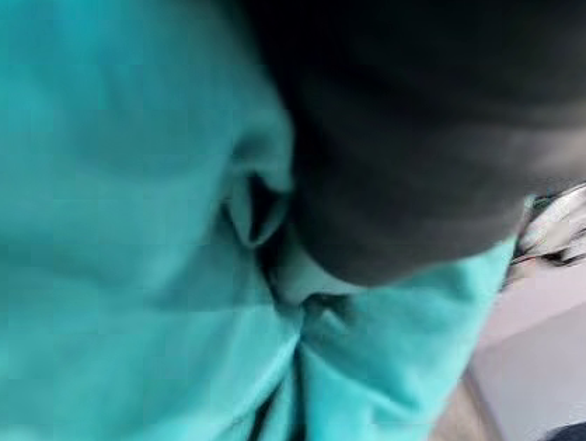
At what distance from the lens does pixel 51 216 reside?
0.06m

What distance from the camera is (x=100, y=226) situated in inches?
2.57

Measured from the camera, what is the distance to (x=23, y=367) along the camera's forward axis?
0.06 meters

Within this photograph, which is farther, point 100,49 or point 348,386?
point 348,386

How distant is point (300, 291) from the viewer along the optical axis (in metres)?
0.09

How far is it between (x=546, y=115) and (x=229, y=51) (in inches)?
1.82

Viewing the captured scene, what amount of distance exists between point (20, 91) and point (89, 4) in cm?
1.7

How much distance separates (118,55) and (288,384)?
76 millimetres

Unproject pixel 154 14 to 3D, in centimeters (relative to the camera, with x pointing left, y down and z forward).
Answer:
(2.1, -3.0, 6.2)

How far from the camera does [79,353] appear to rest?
67mm

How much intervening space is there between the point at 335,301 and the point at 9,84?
0.08 meters

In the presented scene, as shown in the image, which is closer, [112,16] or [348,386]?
[112,16]

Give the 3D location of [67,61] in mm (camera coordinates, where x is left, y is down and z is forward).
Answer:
(35, -24, 63)

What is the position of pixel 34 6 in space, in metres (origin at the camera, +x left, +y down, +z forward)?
(0.038, -0.032, 0.060)

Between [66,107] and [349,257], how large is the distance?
2.18 inches

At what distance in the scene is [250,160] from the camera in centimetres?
7.3

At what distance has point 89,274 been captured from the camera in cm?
6.5

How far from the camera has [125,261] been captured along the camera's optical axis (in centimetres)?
6.8

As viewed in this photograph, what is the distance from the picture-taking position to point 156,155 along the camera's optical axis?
0.07 meters

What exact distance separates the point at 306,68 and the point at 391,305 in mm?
60
